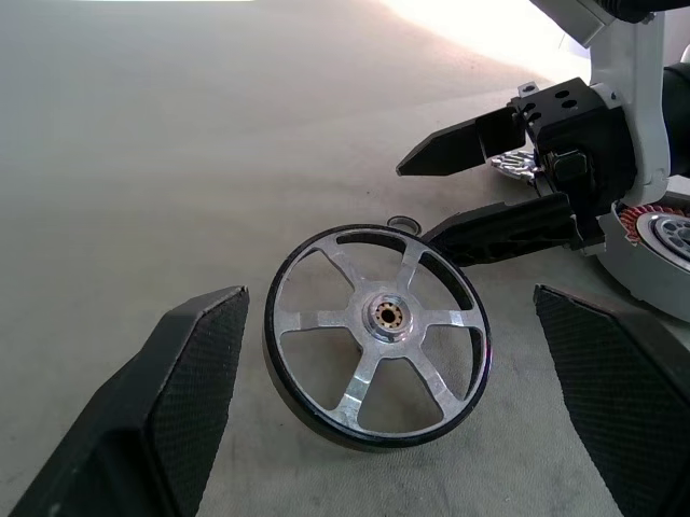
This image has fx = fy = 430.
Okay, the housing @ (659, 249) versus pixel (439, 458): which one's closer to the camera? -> pixel (439, 458)
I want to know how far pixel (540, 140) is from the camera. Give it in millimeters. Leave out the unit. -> 182
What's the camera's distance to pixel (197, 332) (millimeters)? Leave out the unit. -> 73
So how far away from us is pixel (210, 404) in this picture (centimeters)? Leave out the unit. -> 7.7
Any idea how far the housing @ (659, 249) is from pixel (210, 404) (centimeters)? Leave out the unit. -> 19.1
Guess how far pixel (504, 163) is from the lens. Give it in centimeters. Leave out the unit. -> 25.0
